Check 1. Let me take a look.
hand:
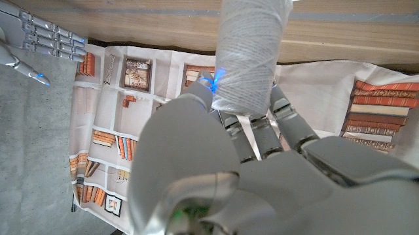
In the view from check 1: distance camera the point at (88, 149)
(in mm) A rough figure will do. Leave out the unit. 802
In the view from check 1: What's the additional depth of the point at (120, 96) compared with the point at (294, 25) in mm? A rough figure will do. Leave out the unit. 398
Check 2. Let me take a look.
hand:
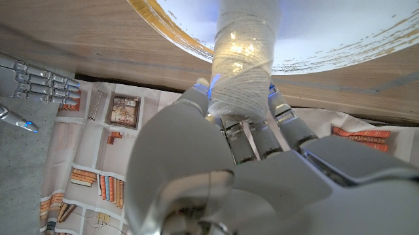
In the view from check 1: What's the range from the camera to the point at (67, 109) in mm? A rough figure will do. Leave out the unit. 876
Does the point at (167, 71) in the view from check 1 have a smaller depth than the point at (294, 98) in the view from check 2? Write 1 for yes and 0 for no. 0
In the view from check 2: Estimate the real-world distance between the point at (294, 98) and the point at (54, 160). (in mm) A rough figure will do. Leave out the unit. 1063
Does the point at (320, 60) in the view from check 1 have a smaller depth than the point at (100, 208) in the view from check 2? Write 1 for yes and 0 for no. 1
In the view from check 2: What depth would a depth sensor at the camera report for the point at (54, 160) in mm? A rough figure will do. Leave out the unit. 708
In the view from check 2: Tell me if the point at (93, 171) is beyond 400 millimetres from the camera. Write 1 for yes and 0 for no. 1
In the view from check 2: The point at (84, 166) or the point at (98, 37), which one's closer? point at (98, 37)
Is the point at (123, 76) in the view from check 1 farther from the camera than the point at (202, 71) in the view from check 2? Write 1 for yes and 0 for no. 1
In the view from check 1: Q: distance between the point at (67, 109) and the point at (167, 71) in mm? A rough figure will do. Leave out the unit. 745
